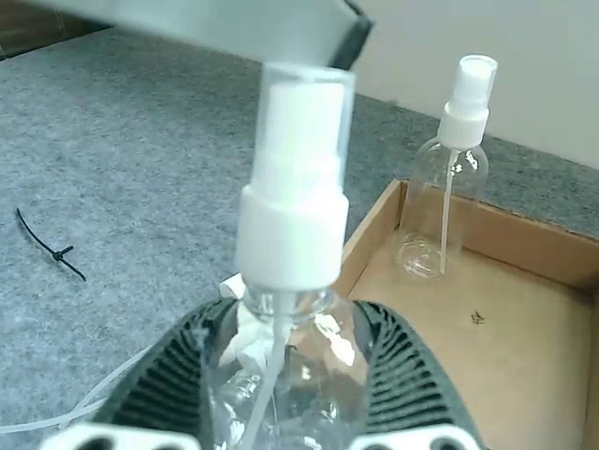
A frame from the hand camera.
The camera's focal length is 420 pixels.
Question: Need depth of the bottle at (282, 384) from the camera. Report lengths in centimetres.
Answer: 9.5 cm.

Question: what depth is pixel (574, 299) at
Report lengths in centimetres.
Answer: 27.3 cm.

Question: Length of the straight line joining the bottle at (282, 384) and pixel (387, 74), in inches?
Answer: 16.8 in.

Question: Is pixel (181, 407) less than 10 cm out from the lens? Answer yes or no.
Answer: Yes.

